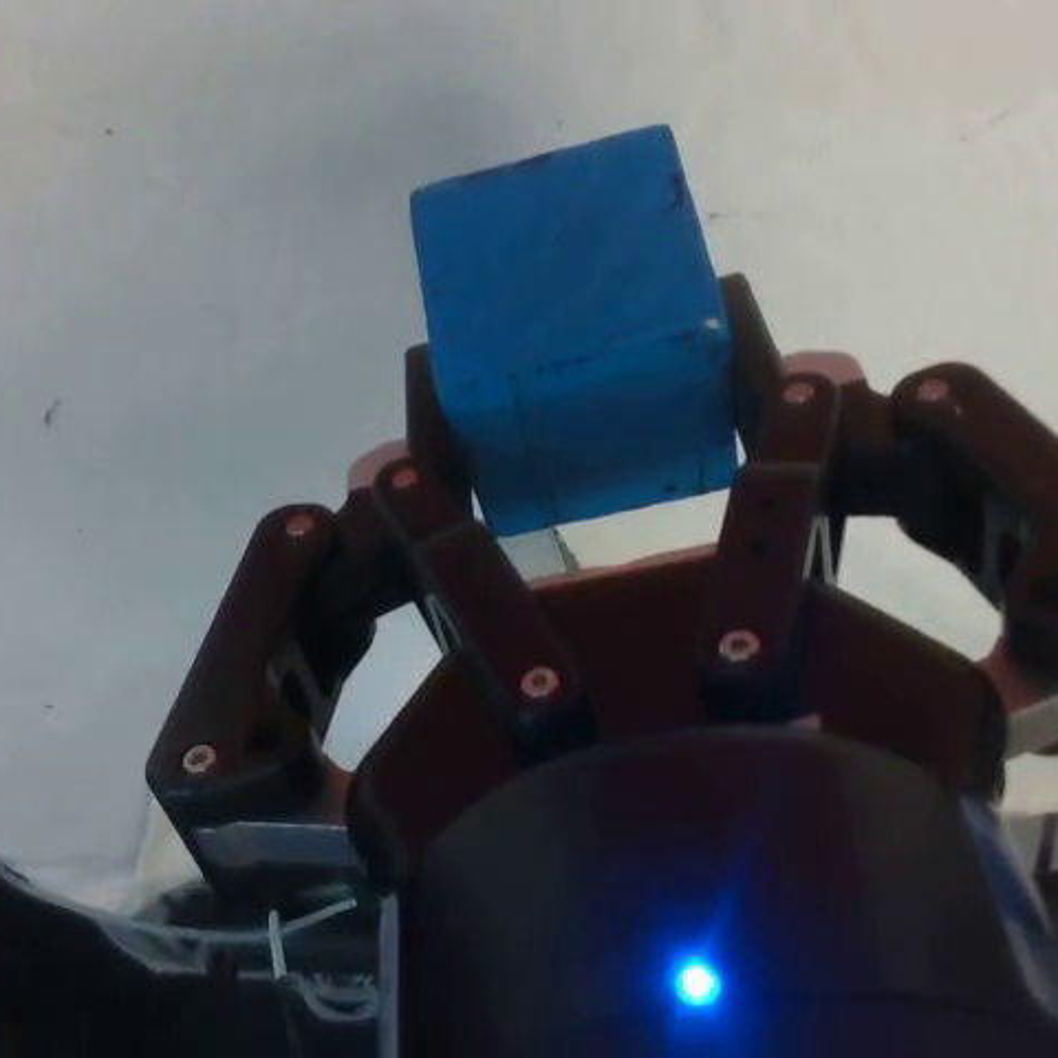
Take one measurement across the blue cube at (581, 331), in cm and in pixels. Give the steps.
Actual size ≈ 4.3 cm
Edges: (433, 366), (718, 300)
Apparent size = √((718 - 433)² + (366 - 300)²) = 293 px
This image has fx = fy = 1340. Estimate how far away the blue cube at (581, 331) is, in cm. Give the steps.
Distance = focal length × actual size / apparent size = 1340 × 4.3 / 293 = 19.7 cm
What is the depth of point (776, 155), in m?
0.369
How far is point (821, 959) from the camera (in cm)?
10.3
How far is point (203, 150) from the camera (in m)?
0.366
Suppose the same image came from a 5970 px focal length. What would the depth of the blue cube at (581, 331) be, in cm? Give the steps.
Distance = focal length × actual size / apparent size = 5970 × 4.3 / 293 = 87.6 cm
